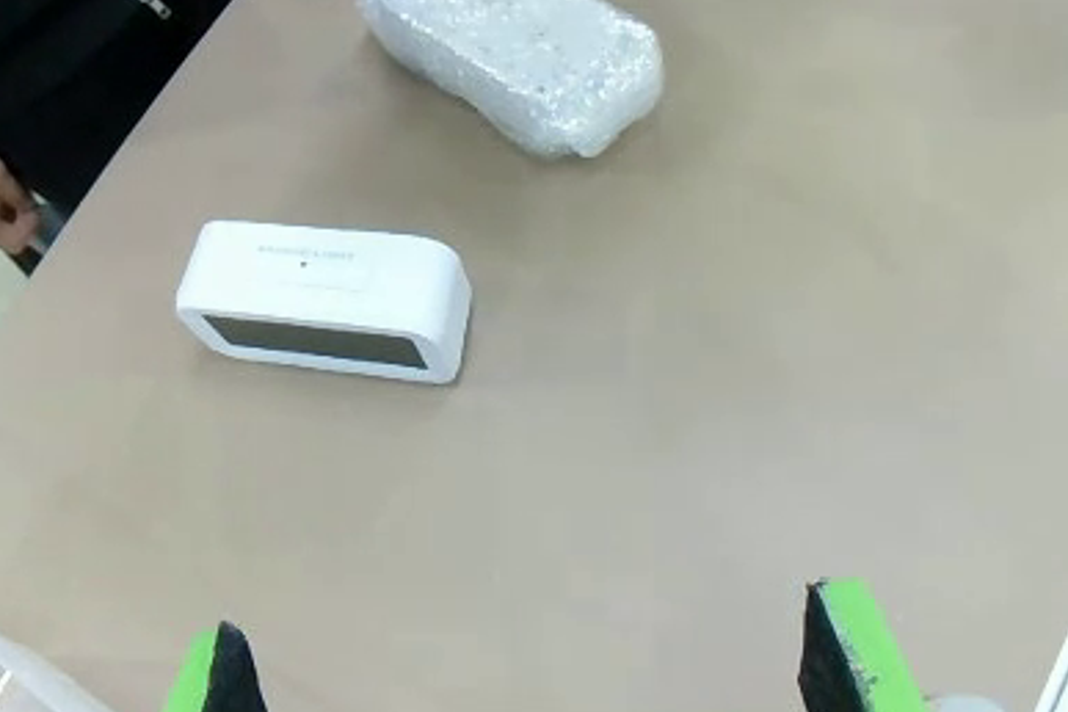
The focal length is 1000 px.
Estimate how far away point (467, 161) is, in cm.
54.5
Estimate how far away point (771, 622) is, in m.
0.435
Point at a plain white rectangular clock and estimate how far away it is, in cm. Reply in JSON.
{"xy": [321, 299], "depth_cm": 45.0}
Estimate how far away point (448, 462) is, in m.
0.487
